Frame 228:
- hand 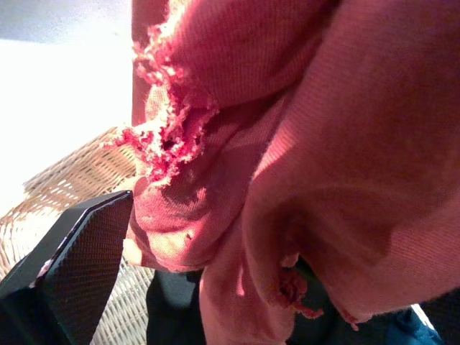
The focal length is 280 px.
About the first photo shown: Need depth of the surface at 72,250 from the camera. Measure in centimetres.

6.8 cm

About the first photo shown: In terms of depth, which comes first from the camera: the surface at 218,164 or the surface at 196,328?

the surface at 218,164

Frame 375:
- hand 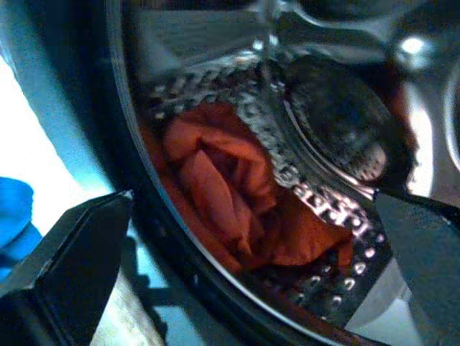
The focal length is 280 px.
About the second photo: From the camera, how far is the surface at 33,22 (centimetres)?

17.6 cm

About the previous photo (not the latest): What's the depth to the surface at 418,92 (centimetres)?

5.4 cm

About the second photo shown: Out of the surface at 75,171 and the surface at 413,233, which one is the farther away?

the surface at 75,171

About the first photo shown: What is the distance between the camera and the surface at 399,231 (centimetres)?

6.9 cm

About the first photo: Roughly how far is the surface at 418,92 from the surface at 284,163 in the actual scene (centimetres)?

3.1 cm

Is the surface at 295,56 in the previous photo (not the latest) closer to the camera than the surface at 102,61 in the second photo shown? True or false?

true

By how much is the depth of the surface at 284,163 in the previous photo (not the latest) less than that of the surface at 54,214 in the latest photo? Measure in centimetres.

12.6 cm

